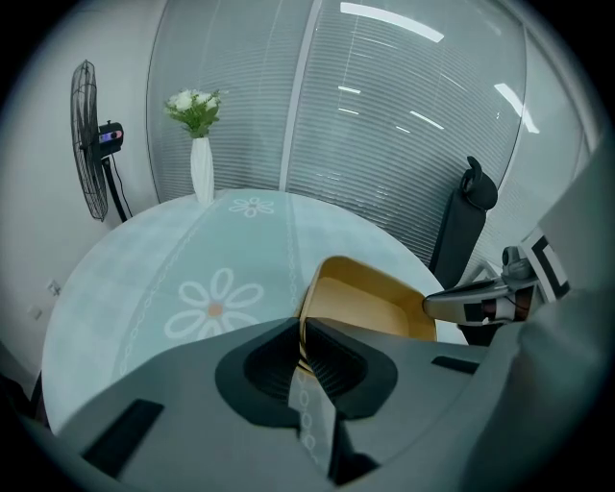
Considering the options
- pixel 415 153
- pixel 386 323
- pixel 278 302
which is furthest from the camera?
pixel 415 153

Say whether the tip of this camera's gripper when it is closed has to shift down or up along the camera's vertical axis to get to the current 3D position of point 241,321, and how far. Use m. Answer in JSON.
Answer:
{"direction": "down", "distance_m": 0.056}

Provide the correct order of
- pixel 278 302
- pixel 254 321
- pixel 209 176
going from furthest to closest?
pixel 209 176 > pixel 278 302 > pixel 254 321

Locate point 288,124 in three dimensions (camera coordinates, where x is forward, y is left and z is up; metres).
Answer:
(0.492, 0.073, 0.502)

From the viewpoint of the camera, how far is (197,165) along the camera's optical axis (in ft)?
1.140

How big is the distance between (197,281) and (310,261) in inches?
8.88

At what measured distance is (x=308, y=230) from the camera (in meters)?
0.418

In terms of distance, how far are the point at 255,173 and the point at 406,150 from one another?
0.700 meters

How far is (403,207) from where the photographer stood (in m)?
0.617

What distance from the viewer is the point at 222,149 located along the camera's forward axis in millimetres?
599

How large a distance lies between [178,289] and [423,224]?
3.143 ft

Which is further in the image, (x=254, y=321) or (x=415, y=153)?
(x=415, y=153)

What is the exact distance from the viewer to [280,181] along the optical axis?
646 millimetres

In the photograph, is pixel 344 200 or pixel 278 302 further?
pixel 344 200

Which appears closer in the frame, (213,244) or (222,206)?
(213,244)

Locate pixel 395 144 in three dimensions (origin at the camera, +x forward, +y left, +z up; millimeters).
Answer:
(473, -368, 422)

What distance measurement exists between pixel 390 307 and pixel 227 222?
415 mm

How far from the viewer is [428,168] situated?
1.600 feet

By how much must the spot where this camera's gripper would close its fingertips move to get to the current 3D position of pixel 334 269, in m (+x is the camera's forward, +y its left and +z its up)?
(0.055, -0.025, 0.026)

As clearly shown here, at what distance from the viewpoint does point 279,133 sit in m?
0.526

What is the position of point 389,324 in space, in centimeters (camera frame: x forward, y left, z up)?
(15.9, -10.7, -10.1)

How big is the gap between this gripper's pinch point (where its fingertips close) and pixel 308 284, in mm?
156

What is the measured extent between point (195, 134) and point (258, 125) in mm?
326

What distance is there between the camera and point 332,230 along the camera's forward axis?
0.445 meters

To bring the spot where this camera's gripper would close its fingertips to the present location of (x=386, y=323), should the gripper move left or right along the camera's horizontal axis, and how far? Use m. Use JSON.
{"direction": "right", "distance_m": 0.095}

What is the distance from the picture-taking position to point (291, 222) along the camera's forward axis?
43.4cm

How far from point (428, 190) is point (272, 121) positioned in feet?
2.520
